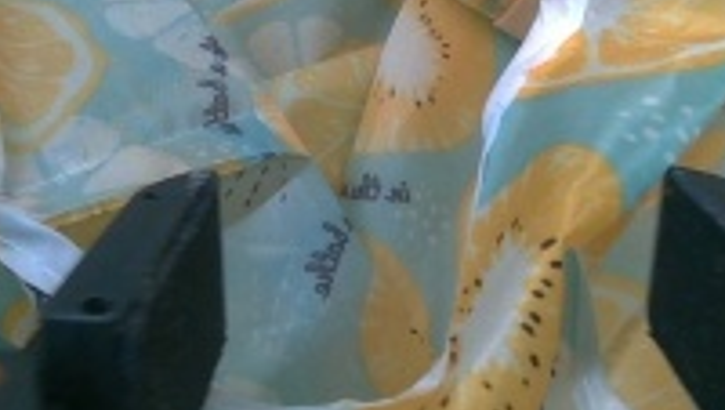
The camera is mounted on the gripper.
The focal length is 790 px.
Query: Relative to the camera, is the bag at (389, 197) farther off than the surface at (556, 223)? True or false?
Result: true
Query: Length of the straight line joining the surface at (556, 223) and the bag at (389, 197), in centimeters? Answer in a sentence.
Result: The surface at (556, 223) and the bag at (389, 197) are 6.3 cm apart.
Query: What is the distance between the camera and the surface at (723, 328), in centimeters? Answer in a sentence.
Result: The estimated depth of the surface at (723, 328) from the camera is 8.3 cm.
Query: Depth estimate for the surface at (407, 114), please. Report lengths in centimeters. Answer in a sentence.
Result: The scene depth at the surface at (407, 114) is 15.6 cm.
